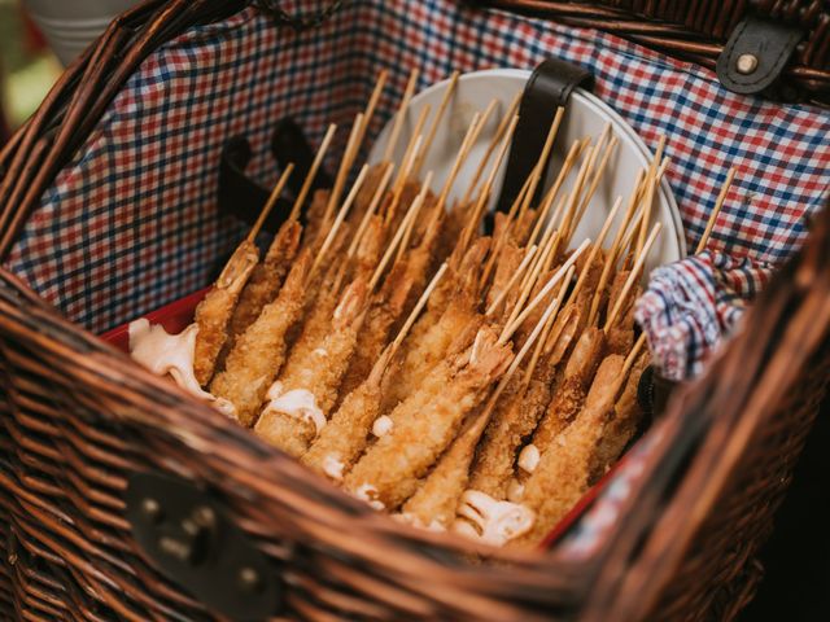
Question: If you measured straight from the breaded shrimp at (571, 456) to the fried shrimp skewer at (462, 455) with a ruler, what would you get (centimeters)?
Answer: about 6.3 cm

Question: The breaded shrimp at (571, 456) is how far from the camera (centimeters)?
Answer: about 71.1 cm

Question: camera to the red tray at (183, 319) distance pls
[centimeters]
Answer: about 81.1 cm

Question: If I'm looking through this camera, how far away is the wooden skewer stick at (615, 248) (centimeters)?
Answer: about 79.2 cm

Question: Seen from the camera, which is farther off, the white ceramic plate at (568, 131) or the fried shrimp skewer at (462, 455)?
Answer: the white ceramic plate

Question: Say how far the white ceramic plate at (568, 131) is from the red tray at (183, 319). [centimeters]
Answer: about 29.0 cm

